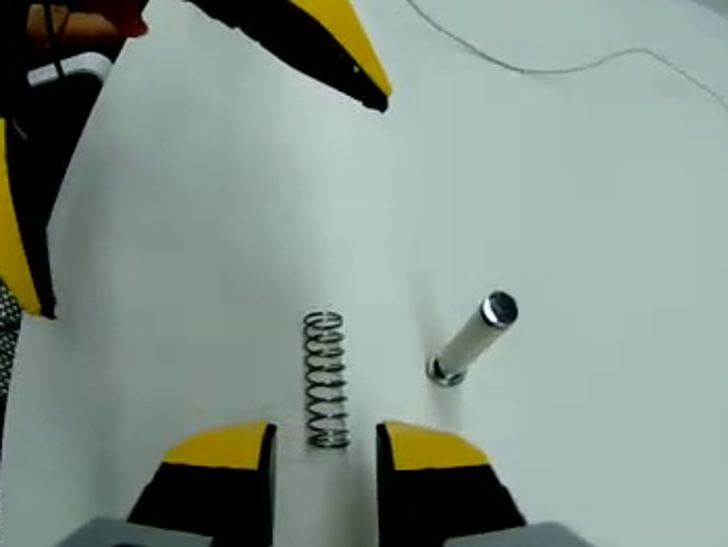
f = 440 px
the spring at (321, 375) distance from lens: 16.5 cm.
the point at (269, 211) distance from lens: 20.2 cm.
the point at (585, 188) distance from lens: 23.5 cm.
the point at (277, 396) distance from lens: 16.0 cm.
